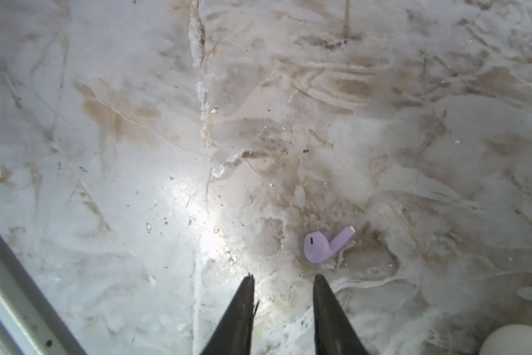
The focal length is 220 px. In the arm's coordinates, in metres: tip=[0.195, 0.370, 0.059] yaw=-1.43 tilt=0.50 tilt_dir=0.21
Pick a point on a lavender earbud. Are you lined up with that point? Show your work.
Lavender earbud: pixel (319, 249)
Where the gripper would land: (284, 252)
Gap right in the picture: about 0.022 m
Gap up in the picture: about 0.002 m
Picture right, in the arm's axes = (cos(yaw), sin(yaw)) = (cos(-1.43), sin(-1.43)) = (0.140, -0.990)
Picture up, in the arm's axes = (-sin(yaw), cos(yaw)) = (0.990, 0.140)
Move = gap right * picture right + gap up * picture up = 0.022 * (0.140, -0.990) + 0.002 * (0.990, 0.140) = (0.005, -0.021) m
Goal = tip + move = (0.195, 0.370) + (0.005, -0.021) = (0.200, 0.349) m
Length of the move = sqrt(0.005^2 + (-0.021)^2) = 0.022 m
Lined up (within 0.02 m)? 0.022 >= 0.02, so no
